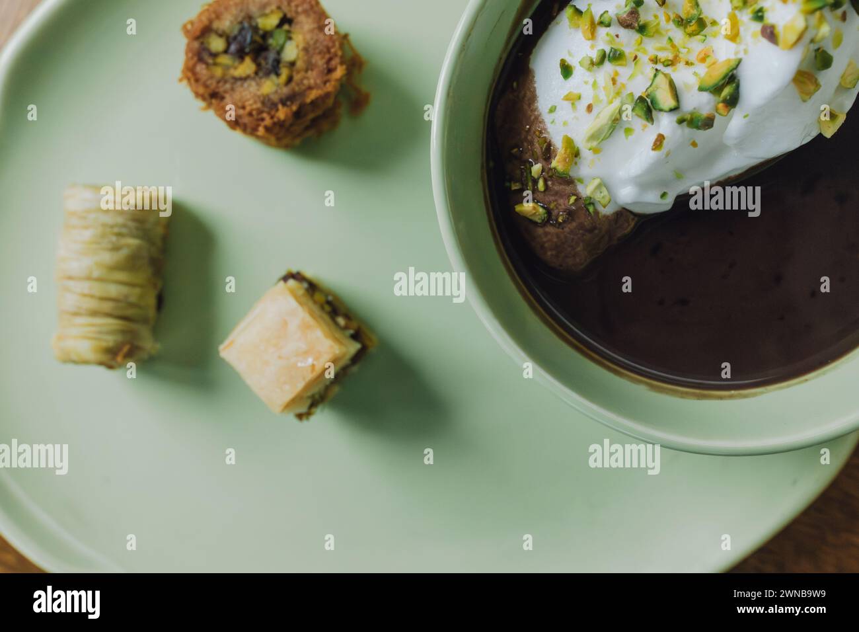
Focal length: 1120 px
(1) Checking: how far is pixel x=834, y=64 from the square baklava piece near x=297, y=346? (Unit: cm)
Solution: 13.6
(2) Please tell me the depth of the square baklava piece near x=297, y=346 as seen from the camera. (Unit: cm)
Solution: 27.1
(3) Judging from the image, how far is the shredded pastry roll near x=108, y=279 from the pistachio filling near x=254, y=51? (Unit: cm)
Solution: 6.8
